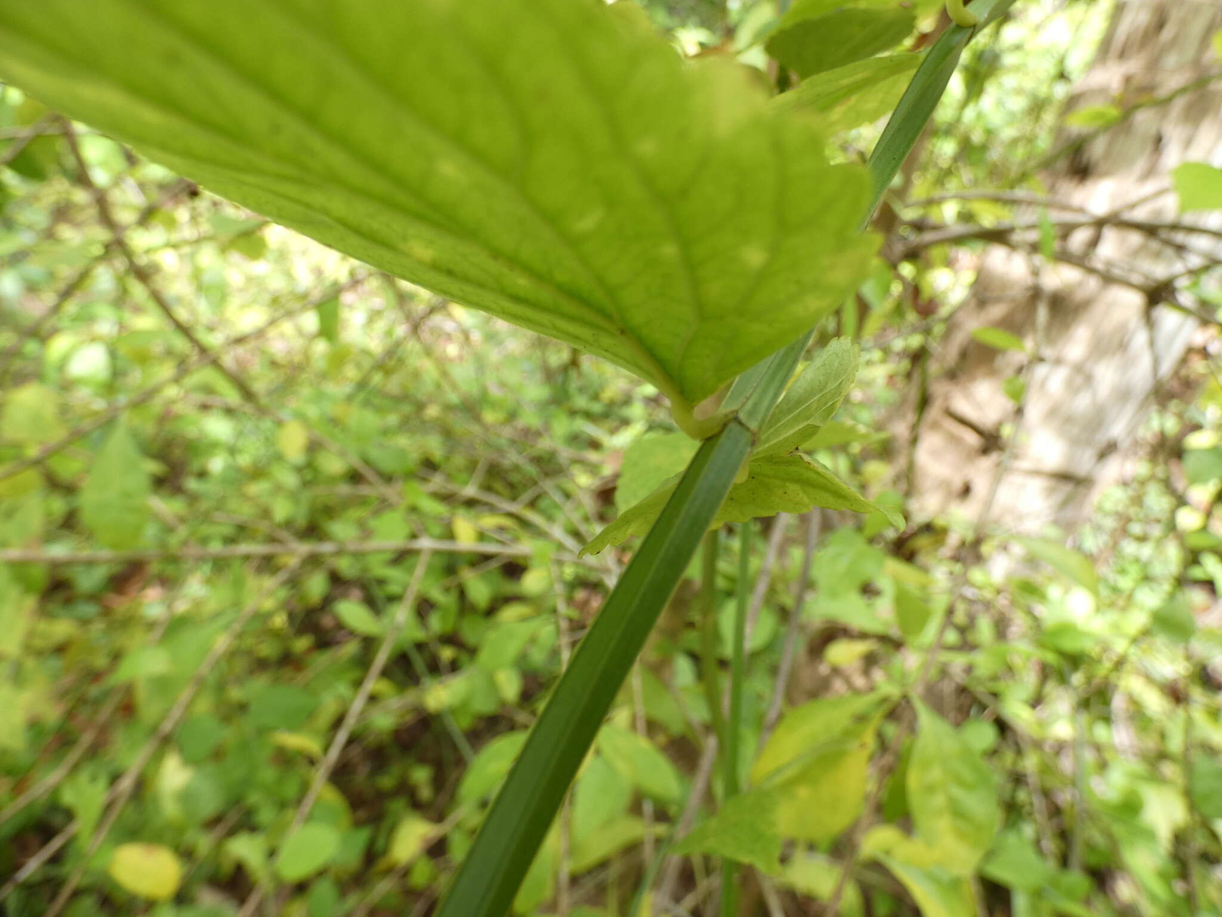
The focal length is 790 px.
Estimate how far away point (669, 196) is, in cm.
9.7
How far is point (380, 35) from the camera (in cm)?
8.5
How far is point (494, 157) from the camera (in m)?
0.095
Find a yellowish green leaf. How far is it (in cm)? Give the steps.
Location: (951, 794)
Endpoints: (919, 701), (972, 872)
Apparent size = √((972 - 919)² + (872 - 701)²) = 179 px
Actual size ≈ 7.0 cm
Depth = focal length · actual size / apparent size = 790 · 7.0 / 179 = 30.9 cm
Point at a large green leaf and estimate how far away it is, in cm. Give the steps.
Location: (755, 499)
Endpoints: (582, 550), (892, 508)
Apparent size = √((892 - 582)² + (550 - 508)²) = 313 px
Actual size ≈ 5.1 cm
Depth = focal length · actual size / apparent size = 790 · 5.1 / 313 = 12.9 cm
